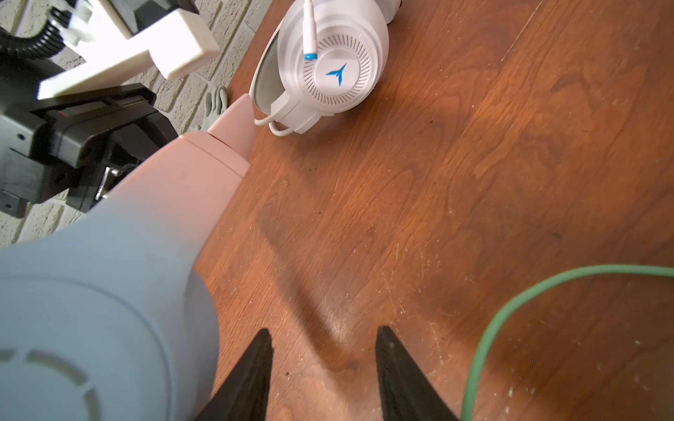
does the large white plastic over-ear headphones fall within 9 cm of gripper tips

no

